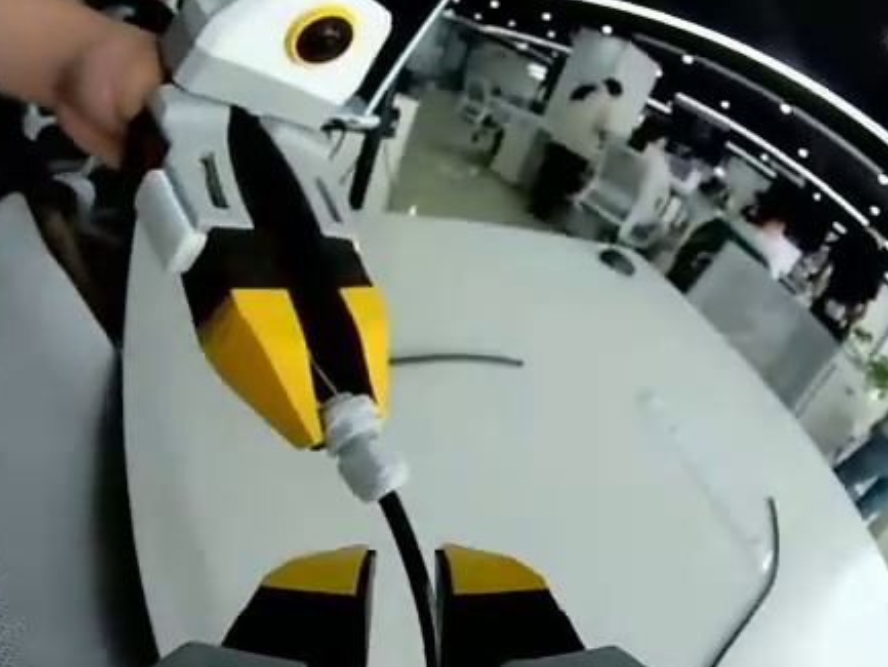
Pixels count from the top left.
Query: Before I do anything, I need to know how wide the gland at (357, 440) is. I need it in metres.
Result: My estimate is 0.014 metres.
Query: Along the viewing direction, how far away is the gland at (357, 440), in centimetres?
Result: Close to 11.6 centimetres.
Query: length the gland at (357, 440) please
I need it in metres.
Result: Roughly 0.031 metres.
